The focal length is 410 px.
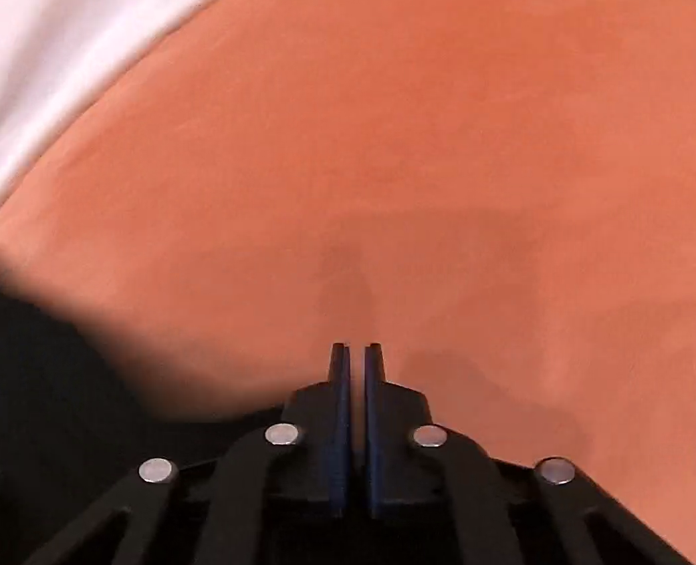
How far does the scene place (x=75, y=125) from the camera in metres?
0.33

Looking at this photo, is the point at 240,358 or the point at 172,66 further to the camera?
the point at 172,66

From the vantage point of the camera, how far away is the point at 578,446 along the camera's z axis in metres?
0.11

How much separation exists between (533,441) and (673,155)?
157 mm

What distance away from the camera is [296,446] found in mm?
83

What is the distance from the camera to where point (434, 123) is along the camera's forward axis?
19.7 centimetres

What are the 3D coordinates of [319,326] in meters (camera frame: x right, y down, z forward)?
(-0.011, 0.017, 0.160)

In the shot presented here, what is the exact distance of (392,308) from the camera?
0.513 ft

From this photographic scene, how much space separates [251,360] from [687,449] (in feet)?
0.56

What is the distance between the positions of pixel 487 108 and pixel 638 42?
14.8 cm

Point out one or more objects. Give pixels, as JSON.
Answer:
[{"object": "pants", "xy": [47, 368]}]

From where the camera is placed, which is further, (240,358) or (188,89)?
(188,89)

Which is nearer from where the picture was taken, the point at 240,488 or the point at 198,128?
the point at 240,488

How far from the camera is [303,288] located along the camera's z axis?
0.17m

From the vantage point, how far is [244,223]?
196 millimetres

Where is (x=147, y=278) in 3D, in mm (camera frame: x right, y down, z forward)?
(-105, 0, 197)

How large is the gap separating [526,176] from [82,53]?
1.655 ft

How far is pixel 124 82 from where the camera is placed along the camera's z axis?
340 millimetres
